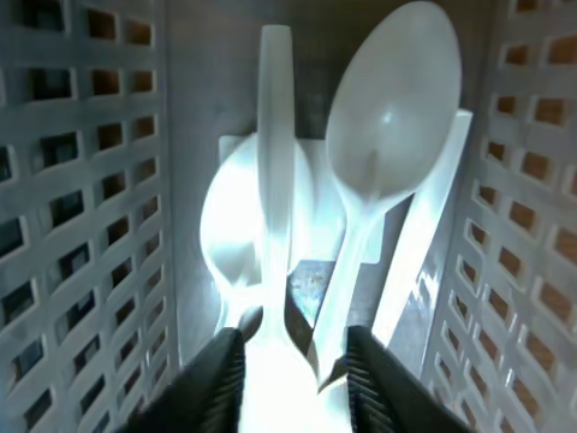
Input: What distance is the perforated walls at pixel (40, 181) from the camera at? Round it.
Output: 8 centimetres.
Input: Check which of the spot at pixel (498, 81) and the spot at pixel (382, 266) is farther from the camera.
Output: The spot at pixel (382, 266).
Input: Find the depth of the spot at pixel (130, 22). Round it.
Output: 11 centimetres.
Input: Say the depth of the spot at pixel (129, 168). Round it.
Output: 12 centimetres.
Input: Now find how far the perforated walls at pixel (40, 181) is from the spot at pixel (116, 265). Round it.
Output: 4 centimetres.
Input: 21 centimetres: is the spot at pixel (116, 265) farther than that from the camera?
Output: Nope.
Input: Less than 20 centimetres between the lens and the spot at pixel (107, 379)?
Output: Yep.
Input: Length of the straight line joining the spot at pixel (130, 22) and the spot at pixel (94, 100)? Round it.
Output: 3 centimetres.
